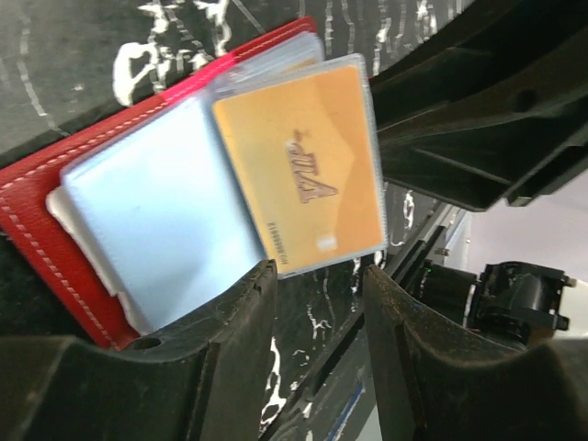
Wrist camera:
Q1. To reach the gold VIP card at [295, 119], does the red card holder at [14, 190] need to go left or right, judging by the image?
A1. right

Q2. In this gripper camera view, is the gold VIP card at [295, 119] too wide to fit between fingers that open to 7.2 cm?
A2. no

Q3. which direction in depth does the red card holder at [14, 190] travel to get to the gold VIP card at [295, 119]: farther from the camera or closer to it?
A3. farther

Q4. which way does the gold VIP card at [295, 119] move in the image to get to the red card holder at [14, 190], up or down?
A4. down

